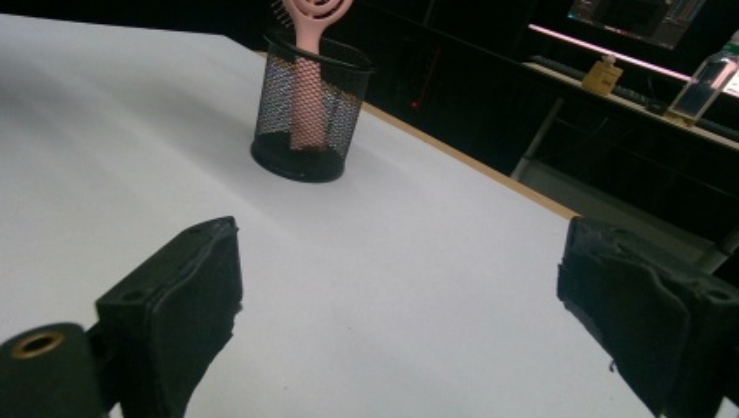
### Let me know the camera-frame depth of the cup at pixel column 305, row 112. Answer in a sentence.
The z-distance from the camera to the cup at pixel column 305, row 112 is 27.9 centimeters.

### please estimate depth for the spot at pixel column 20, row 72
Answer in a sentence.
The spot at pixel column 20, row 72 appears at a camera distance of 31.3 centimeters.

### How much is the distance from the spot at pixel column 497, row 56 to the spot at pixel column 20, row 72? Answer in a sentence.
The actual distance between the spot at pixel column 497, row 56 and the spot at pixel column 20, row 72 is close to 105.4 centimeters.

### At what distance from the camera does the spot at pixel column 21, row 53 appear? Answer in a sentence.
From the look of it, the spot at pixel column 21, row 53 is 34.1 centimeters from the camera.

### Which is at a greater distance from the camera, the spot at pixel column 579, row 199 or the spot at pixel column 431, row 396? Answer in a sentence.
Of the spot at pixel column 579, row 199 and the spot at pixel column 431, row 396, the one sitting further away is the spot at pixel column 579, row 199.

